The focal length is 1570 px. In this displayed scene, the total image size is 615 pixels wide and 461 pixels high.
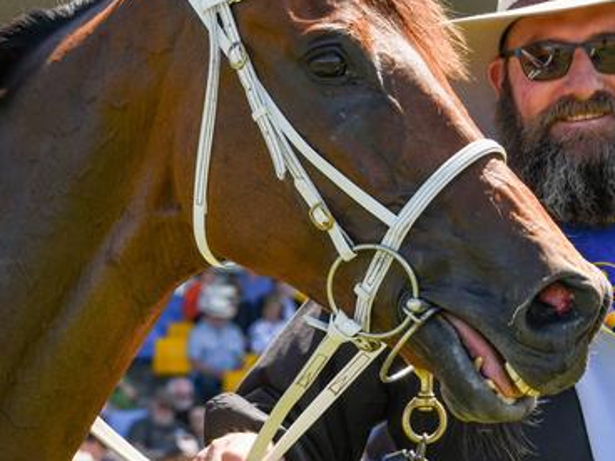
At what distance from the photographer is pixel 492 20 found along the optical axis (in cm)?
363

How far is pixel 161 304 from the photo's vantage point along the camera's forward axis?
9.99ft

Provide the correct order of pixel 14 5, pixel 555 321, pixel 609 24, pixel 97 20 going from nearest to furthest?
1. pixel 555 321
2. pixel 97 20
3. pixel 609 24
4. pixel 14 5

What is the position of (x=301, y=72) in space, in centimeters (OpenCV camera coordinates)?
(-1, -28, 279)

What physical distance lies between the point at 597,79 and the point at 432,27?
30.1 inches

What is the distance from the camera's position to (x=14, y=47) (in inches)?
120

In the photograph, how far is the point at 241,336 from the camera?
12623 mm

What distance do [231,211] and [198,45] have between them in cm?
31

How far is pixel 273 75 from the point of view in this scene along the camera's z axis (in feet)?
9.27

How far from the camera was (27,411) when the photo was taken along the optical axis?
9.42 feet

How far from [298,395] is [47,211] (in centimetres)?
57

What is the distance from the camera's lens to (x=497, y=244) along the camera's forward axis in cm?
261

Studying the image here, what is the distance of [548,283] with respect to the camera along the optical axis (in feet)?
8.30

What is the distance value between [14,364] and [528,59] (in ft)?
4.59

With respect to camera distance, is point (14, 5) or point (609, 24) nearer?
point (609, 24)

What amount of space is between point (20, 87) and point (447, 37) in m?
0.82

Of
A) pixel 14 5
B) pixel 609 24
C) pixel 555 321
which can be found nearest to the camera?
pixel 555 321

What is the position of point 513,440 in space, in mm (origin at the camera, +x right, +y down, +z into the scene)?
(430, 437, 3260)

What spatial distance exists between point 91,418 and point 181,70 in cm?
67

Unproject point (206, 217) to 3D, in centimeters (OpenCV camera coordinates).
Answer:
(-19, -2, 287)

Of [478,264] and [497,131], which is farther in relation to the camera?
[497,131]

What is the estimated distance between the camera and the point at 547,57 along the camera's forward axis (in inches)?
139

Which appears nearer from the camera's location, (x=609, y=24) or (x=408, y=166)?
(x=408, y=166)
